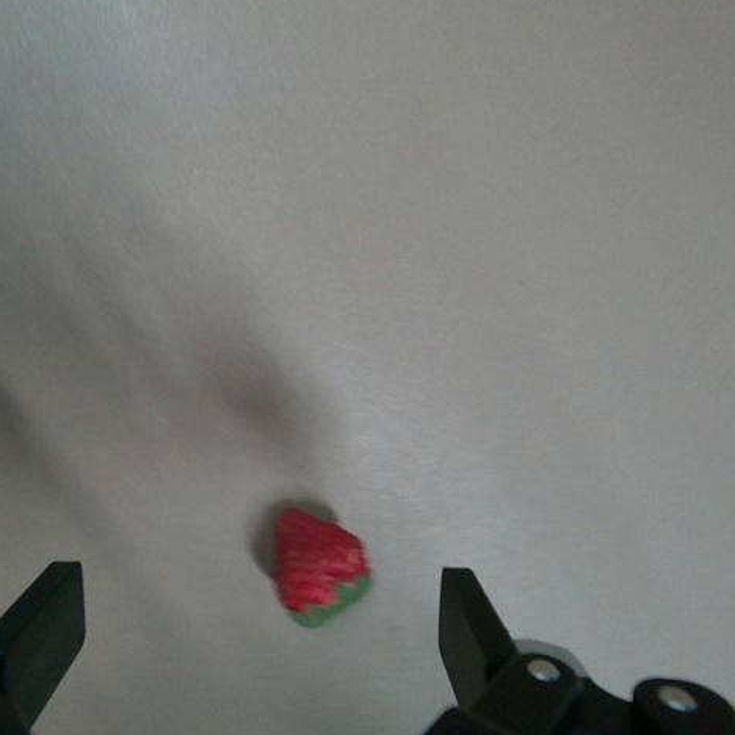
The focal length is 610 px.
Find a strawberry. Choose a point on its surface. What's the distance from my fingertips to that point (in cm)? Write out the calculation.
Where the fingertips would meet: pixel (263, 601), depth ≈ 16.4 cm
Strawberry: pixel (322, 569), depth ≈ 18.4 cm
Ahead = object depth − fingertip depth = 18.4 − 16.4 = 2.0 cm
Right of the fingertips ≈ 1.7 cm
Down from the fingertips ≈ -0.2 cm
Straight-line distance = √(ahead² + right² + down²) = √(2.0² + 1.7² + (-0.2)²) = 2.6 cm
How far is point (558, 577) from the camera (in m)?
0.23
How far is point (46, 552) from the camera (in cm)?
19.5
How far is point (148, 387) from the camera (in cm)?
19.4
